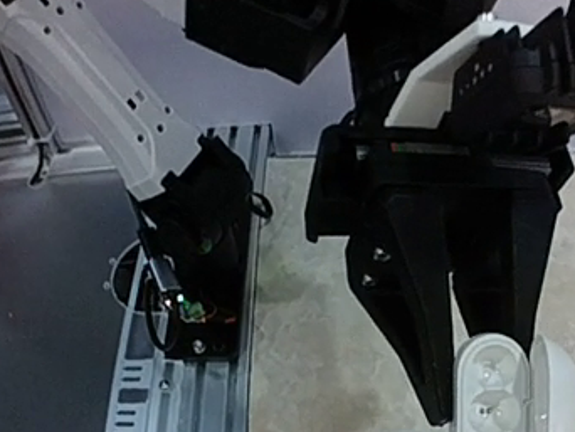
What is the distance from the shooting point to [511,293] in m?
0.185

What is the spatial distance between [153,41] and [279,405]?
0.419 meters

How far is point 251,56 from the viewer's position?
27.6 centimetres

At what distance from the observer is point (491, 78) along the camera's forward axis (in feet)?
0.464

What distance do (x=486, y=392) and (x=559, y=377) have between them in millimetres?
24

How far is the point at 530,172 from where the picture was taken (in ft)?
0.654

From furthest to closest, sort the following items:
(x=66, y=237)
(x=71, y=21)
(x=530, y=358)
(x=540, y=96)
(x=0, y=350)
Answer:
(x=66, y=237), (x=0, y=350), (x=71, y=21), (x=530, y=358), (x=540, y=96)

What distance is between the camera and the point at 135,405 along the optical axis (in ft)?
1.576

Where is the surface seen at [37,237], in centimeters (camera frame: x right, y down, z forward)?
(-29.2, 2.0, 62.9)

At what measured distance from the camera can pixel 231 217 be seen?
0.473 meters

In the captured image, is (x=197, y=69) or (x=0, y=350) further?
(x=197, y=69)

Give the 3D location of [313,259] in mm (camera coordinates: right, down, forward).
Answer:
(26, 43, 568)

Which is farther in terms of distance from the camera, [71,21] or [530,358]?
[71,21]

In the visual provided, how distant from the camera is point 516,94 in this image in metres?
0.132

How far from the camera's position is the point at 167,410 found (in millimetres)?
474

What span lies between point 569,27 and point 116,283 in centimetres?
52.1

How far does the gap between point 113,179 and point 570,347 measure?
0.539 m

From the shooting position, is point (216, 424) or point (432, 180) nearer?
point (432, 180)

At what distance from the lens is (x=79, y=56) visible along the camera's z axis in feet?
1.291

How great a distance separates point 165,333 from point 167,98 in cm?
30.4

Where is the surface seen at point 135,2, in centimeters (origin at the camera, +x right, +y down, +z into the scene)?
(-17.0, -23.3, 58.8)

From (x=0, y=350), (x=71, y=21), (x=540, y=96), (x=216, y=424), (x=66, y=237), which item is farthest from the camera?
(x=66, y=237)

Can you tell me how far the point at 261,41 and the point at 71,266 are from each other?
16.44 inches
